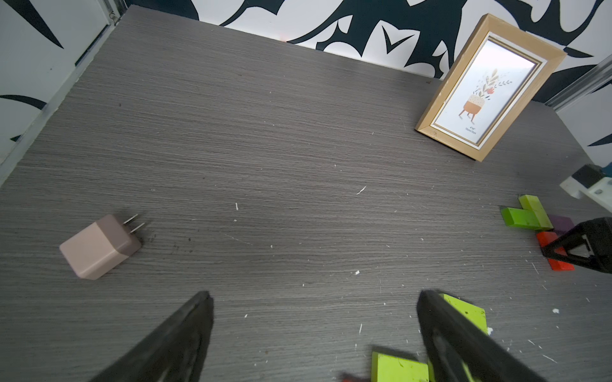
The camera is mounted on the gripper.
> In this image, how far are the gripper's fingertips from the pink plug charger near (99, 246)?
230 millimetres.
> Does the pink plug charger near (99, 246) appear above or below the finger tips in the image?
Above.
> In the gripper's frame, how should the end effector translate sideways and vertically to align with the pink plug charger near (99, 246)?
Left 203 millimetres and down 54 millimetres.
